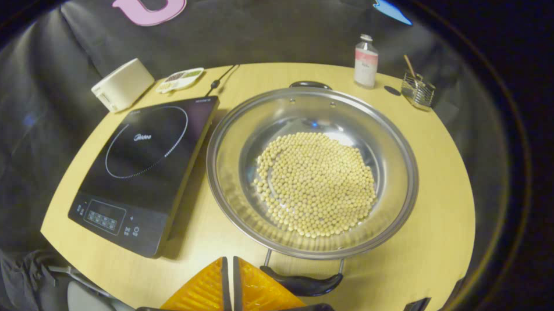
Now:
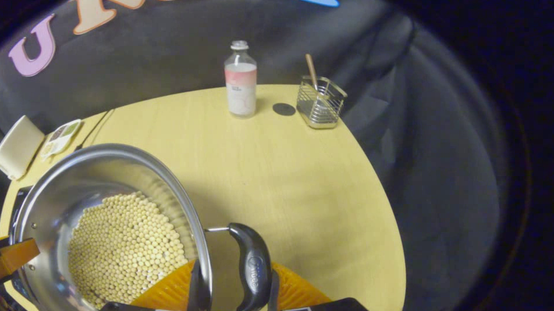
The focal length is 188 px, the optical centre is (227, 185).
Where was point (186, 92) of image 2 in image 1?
[311, 64]
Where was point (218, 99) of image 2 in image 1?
[340, 73]
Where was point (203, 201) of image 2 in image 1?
hidden
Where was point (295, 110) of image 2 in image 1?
[400, 93]
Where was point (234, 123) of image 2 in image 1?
[360, 91]
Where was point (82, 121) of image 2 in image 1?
[204, 70]
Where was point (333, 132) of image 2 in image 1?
[429, 114]
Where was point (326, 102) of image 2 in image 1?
[422, 91]
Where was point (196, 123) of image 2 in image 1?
[331, 85]
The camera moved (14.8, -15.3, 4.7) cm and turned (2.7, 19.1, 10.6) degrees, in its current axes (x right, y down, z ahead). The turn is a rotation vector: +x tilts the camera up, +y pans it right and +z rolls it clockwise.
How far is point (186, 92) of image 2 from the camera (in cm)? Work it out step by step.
Match in image 1: (311, 64)
Lens distortion: too large to triangulate
Depth by eye ≈ 48.3 cm
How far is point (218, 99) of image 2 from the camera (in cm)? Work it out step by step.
Match in image 1: (340, 73)
Lens distortion: too large to triangulate
Depth by eye ≈ 44.8 cm
